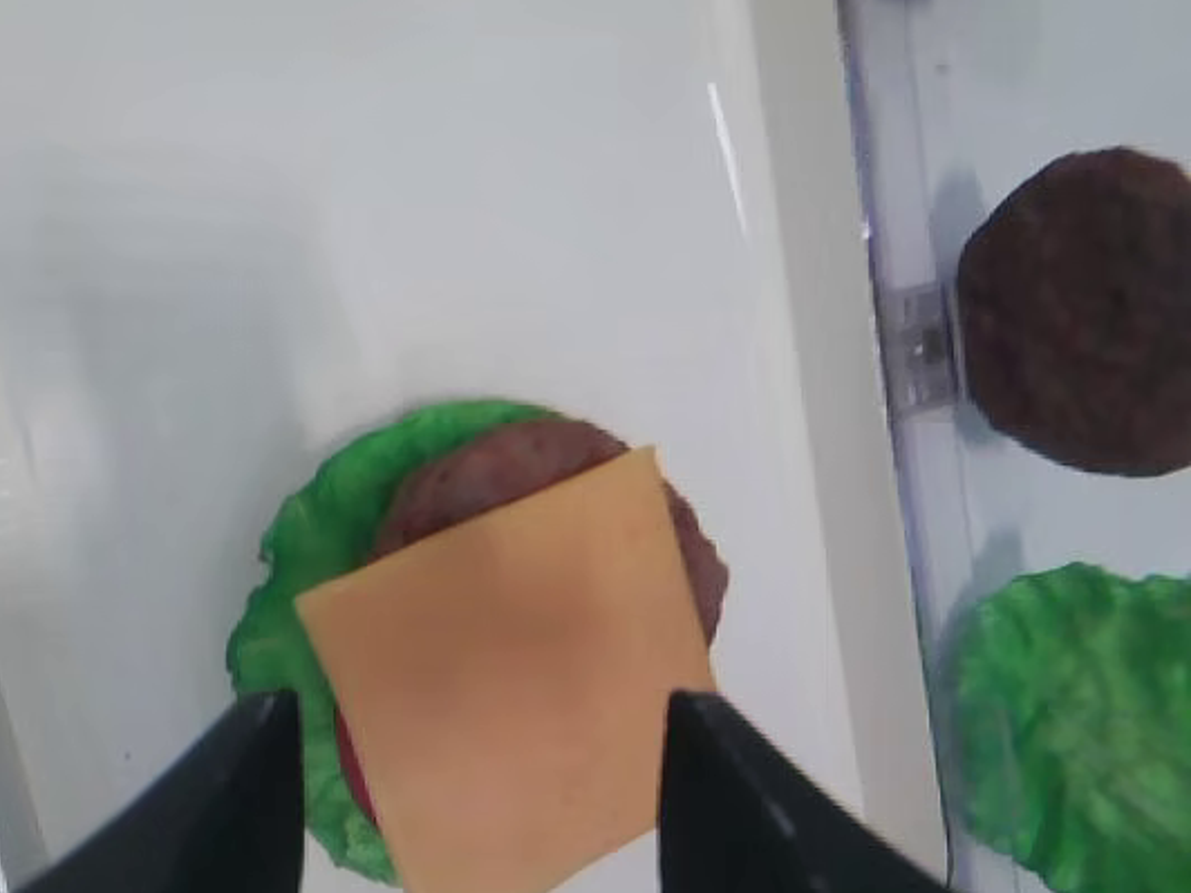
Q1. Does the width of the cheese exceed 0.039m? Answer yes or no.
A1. yes

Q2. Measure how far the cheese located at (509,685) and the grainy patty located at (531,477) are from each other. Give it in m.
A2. Approximately 0.047m.

